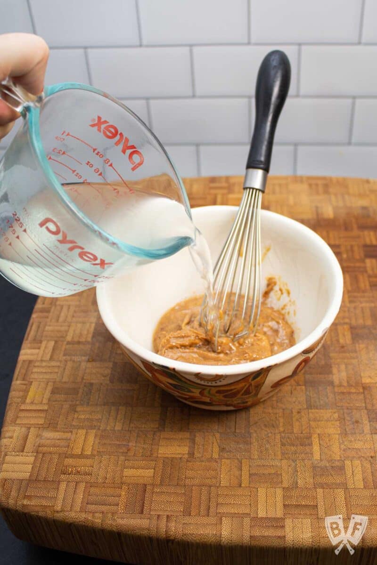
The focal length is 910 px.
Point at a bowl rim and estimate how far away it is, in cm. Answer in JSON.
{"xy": [240, 366], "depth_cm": 60.4}
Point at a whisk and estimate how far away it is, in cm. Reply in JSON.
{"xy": [248, 215], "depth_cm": 72.7}
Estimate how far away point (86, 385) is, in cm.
69.2
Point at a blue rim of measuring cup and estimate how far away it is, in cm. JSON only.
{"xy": [68, 201], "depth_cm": 51.9}
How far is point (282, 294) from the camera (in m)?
0.744
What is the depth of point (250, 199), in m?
0.725
